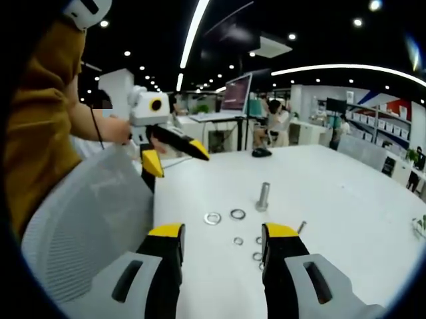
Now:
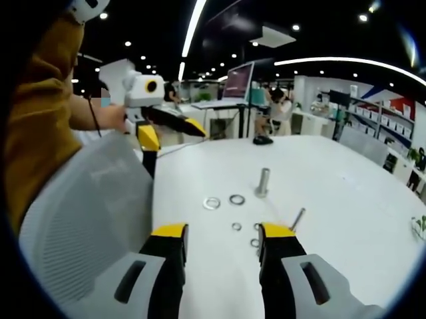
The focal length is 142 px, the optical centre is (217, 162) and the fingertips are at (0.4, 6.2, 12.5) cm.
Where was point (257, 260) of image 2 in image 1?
[260, 269]
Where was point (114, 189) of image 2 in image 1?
[114, 201]
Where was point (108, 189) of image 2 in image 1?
[108, 202]
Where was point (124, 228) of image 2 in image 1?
[124, 242]
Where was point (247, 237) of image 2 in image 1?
[249, 251]
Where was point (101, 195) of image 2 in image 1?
[101, 207]
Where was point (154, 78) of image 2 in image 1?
[159, 97]
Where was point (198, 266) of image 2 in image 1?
[198, 276]
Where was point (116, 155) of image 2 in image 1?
[116, 167]
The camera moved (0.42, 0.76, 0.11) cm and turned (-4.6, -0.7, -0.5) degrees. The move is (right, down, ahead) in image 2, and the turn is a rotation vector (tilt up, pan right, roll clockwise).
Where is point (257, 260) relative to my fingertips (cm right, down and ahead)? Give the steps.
In image 1: (260, 269)
Lens distortion: too large to triangulate
Depth by eye ≈ 16.9 cm
Right of the camera ≈ 6.0 cm
Down from the camera ≈ 14.6 cm
Offset = (right, down, depth) - fingertips = (6.0, 14.6, 16.9) - (0.4, 6.2, 12.5) = (5.6, 8.4, 4.4) cm
Between the fingers? no
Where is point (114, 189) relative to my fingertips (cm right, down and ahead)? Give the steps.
In image 1: (114, 201)
Lens distortion: too large to triangulate
Depth by eye ≈ 20.2 cm
Right of the camera ≈ -18.6 cm
Down from the camera ≈ 4.8 cm
Offset = (right, down, depth) - fingertips = (-18.6, 4.8, 20.2) - (0.4, 6.2, 12.5) = (-19.0, -1.4, 7.7) cm
Between the fingers? no
